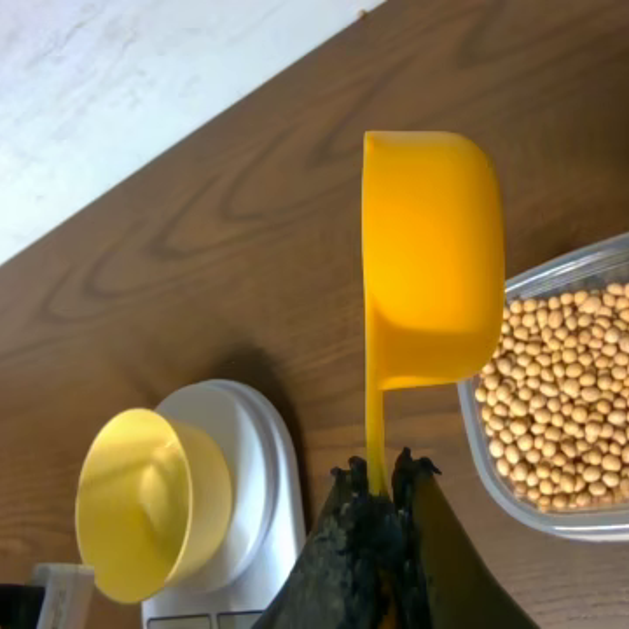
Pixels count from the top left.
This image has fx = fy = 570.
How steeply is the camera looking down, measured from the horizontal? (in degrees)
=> approximately 50°
